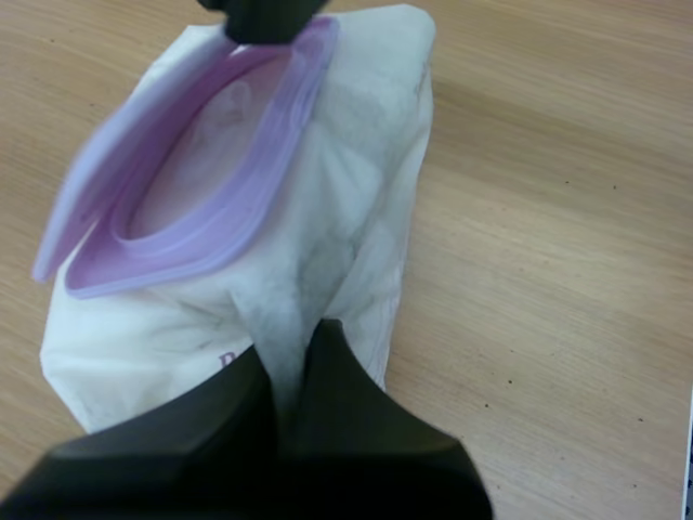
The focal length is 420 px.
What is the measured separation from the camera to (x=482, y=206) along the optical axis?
20.6 cm

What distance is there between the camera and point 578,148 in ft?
0.733

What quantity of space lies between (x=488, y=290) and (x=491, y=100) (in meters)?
0.118

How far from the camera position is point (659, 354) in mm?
175

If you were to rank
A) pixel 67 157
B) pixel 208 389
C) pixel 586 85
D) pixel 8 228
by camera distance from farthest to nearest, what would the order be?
pixel 586 85, pixel 67 157, pixel 8 228, pixel 208 389

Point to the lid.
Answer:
[92,184]

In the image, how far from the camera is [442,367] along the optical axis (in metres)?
0.170

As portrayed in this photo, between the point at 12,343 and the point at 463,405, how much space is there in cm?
18.3

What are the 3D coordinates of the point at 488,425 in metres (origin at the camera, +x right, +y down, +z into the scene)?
(0.052, 0.064, 0.161)

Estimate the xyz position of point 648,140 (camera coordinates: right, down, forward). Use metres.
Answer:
(0.160, -0.064, 0.226)

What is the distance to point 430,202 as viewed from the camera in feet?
0.679

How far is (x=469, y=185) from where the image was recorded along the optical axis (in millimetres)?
212

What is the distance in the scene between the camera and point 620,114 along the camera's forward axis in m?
0.235

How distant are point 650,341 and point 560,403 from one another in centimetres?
5.1

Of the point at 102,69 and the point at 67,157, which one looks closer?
the point at 67,157

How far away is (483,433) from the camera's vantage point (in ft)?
0.523

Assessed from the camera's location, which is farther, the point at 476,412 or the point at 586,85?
the point at 586,85

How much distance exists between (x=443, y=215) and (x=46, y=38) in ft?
0.869
